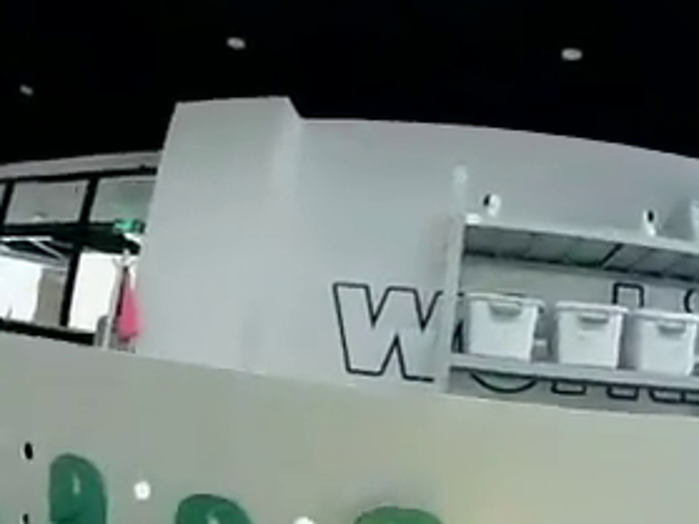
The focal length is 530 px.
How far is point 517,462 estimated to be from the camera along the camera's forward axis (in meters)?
0.12

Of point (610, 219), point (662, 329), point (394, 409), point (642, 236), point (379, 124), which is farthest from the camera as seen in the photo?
point (379, 124)

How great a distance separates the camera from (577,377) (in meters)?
1.89

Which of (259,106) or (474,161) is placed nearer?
(474,161)

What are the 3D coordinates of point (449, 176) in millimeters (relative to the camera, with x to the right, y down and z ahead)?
(523, -456, 2756)

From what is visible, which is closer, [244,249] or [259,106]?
[244,249]

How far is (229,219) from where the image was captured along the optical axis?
2.77 m

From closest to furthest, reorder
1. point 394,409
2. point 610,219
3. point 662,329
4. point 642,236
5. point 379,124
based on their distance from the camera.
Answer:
point 394,409 → point 662,329 → point 642,236 → point 610,219 → point 379,124

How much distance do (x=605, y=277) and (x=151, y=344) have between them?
2.35 m

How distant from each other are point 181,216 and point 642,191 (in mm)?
2505

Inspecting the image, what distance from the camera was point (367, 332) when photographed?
2590 millimetres

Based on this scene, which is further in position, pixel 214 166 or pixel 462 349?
pixel 214 166

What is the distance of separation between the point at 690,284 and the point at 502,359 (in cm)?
128.0

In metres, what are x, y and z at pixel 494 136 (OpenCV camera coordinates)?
(0.781, -0.699, 2.784)

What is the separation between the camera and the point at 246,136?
2914mm

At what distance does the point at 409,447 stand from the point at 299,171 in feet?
9.36

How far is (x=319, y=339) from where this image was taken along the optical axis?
102.80 inches

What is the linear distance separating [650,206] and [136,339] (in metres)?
2.82

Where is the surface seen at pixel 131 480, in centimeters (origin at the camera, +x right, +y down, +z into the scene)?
(-6.6, 6.2, 13.8)

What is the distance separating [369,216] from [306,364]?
0.82 m

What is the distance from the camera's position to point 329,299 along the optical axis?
266.0cm

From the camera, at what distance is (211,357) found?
257.3cm

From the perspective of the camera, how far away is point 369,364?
254.4cm
